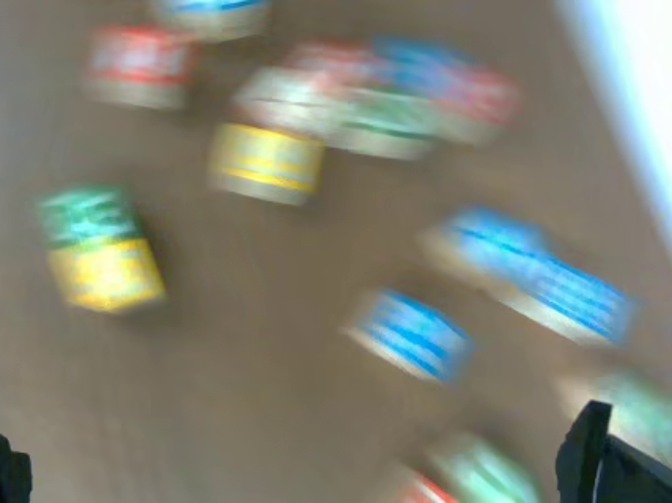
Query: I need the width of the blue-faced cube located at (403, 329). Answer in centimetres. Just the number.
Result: 3.8
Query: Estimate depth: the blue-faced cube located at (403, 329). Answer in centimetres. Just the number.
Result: 28.7
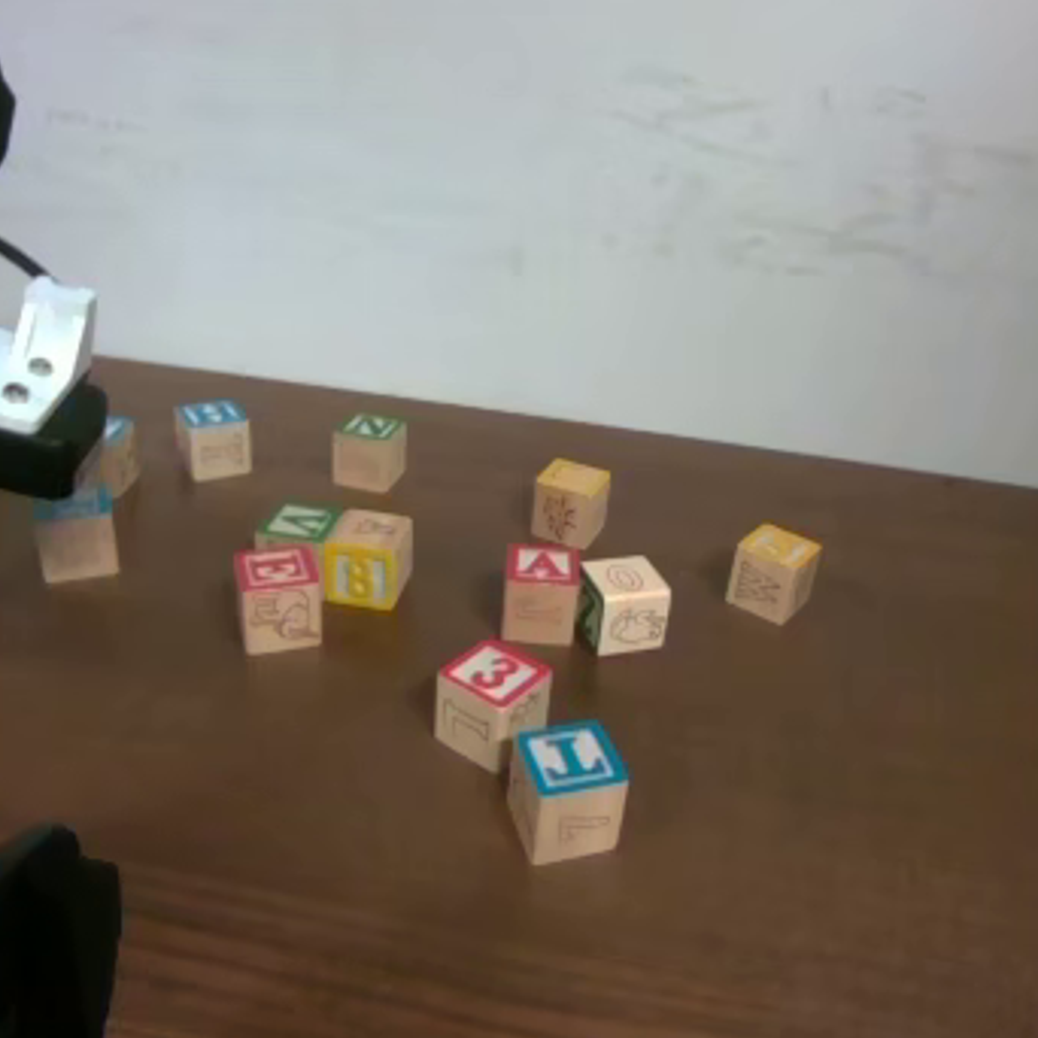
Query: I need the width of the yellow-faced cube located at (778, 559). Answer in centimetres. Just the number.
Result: 3.8
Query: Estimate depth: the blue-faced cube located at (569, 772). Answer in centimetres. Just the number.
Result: 31.0
